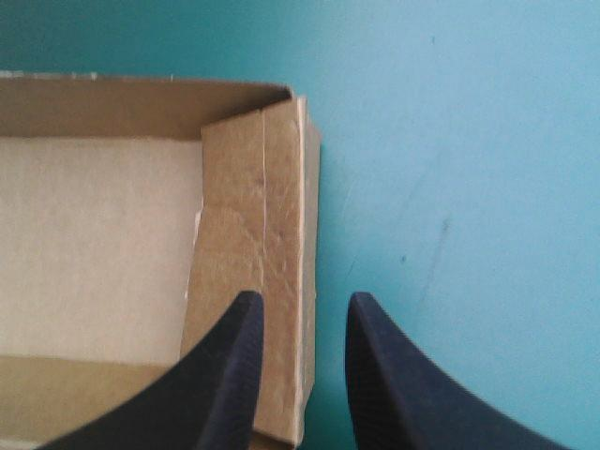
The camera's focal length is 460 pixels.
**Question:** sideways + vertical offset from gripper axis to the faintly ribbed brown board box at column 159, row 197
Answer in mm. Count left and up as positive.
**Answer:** (108, -48)

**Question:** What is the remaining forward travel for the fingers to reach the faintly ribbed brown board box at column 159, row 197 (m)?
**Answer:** 0.230

